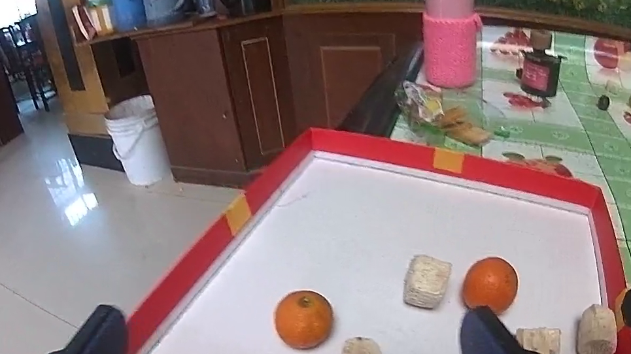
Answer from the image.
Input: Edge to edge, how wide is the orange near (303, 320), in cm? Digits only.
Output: 2.9
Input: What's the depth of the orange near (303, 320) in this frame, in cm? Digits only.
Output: 19.1
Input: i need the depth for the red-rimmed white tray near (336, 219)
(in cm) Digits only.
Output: 29.0
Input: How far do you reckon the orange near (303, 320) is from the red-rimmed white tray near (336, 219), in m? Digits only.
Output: 0.111
